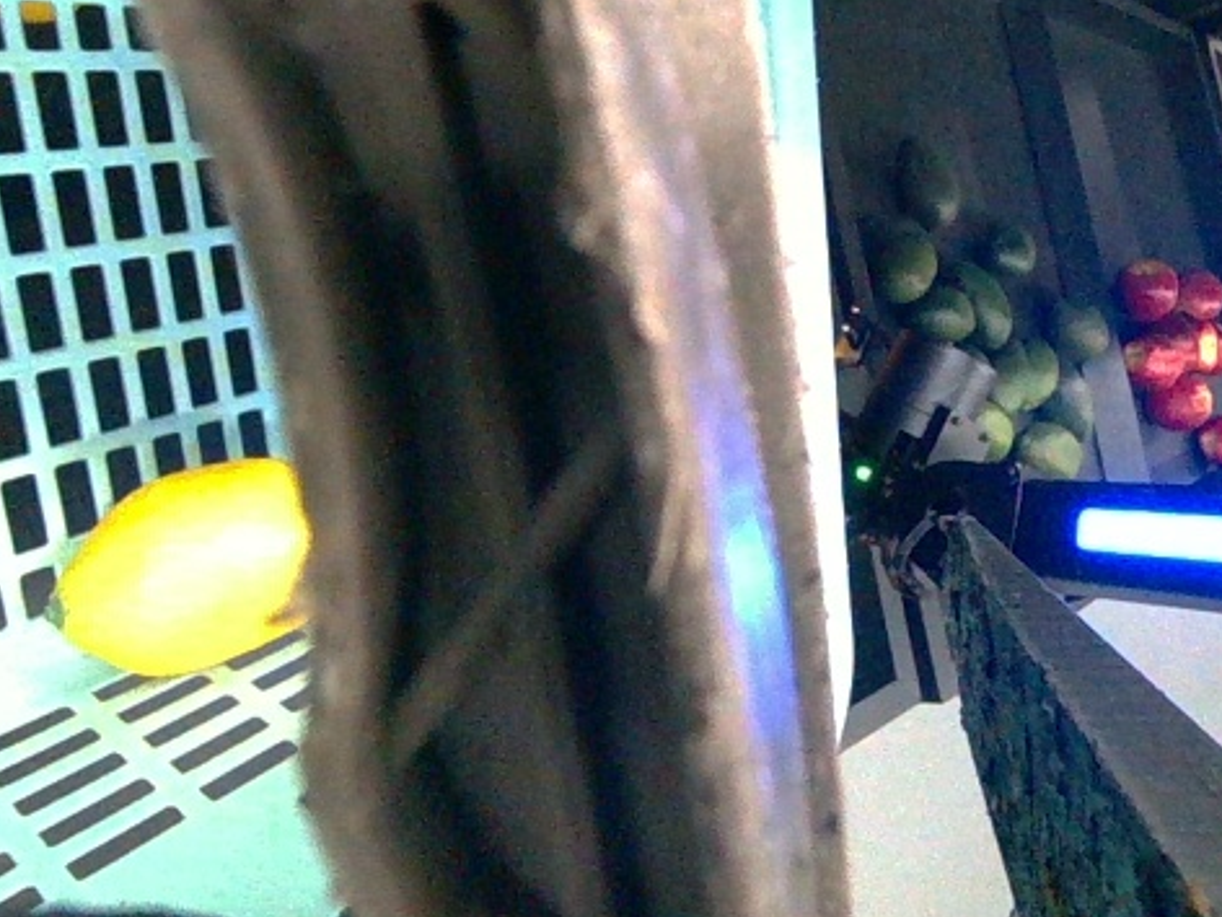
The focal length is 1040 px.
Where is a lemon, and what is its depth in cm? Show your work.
Pixel: (179, 571)
Edge pixels: (157, 481), (201, 673)
Span in the image = √((201 − 157)² + (673 − 481)²) = 197 px
True span ≈ 5.8 cm
Distance from the camera = focal length × true span / span in the image = 1040 × 5.8 / 197 = 30.6 cm
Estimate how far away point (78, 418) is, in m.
0.302
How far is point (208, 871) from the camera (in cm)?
23.8
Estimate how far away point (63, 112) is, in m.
0.298
